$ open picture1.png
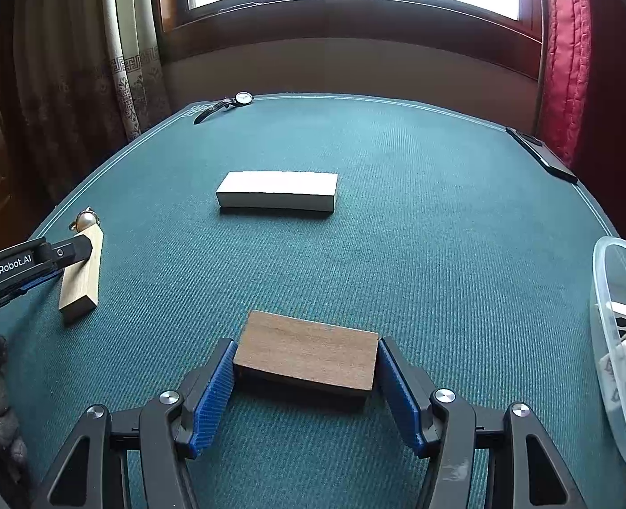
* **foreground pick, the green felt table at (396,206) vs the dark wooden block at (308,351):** The dark wooden block.
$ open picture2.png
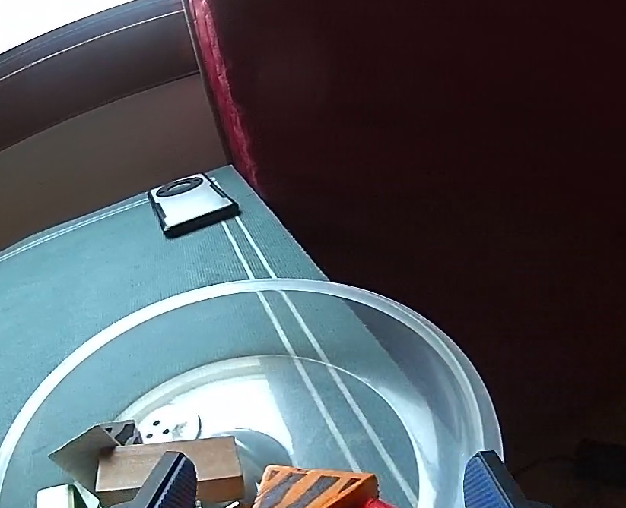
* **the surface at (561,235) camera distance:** 27.8 inches.
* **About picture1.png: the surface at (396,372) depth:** 3.5 inches.
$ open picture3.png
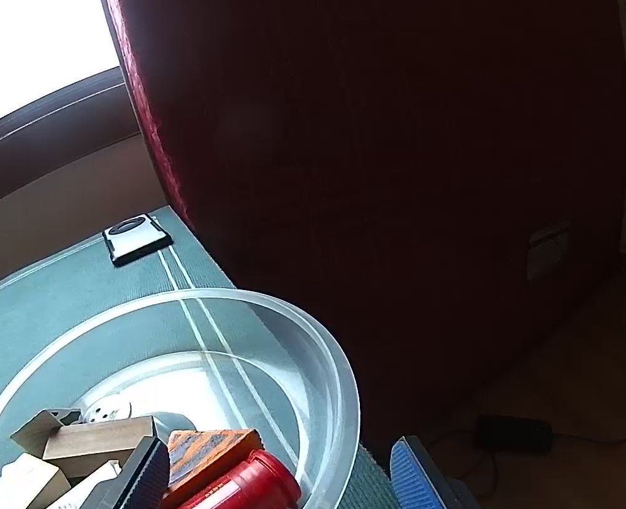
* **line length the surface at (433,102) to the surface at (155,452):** 27.9 inches.
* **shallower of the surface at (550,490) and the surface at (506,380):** The surface at (550,490).
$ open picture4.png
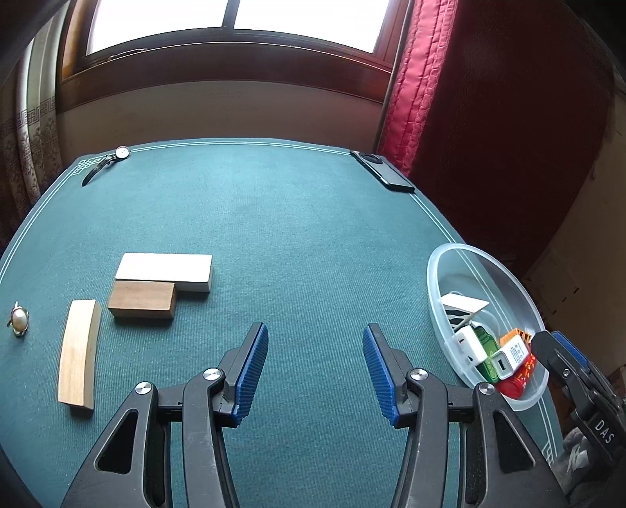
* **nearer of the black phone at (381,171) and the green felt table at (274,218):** The green felt table.
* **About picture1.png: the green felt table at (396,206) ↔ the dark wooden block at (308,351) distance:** 5.4 inches.
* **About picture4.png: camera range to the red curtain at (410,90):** 16.8 inches.
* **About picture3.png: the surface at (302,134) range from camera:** 21.9 inches.
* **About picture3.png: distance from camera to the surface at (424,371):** 33.0 inches.
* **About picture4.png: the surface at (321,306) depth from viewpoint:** 8.2 inches.
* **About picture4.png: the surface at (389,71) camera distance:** 20.4 inches.
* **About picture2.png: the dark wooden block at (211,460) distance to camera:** 6.8 inches.
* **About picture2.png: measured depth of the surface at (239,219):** 17.7 inches.
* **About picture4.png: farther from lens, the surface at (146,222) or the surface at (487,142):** The surface at (487,142).
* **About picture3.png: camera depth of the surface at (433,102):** 25.7 inches.
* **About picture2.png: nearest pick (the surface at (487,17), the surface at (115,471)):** The surface at (115,471).
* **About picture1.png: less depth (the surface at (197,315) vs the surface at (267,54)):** The surface at (197,315).
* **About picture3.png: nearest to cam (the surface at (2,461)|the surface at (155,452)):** The surface at (155,452).
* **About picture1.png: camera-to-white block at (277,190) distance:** 7.6 inches.
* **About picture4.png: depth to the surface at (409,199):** 16.4 inches.
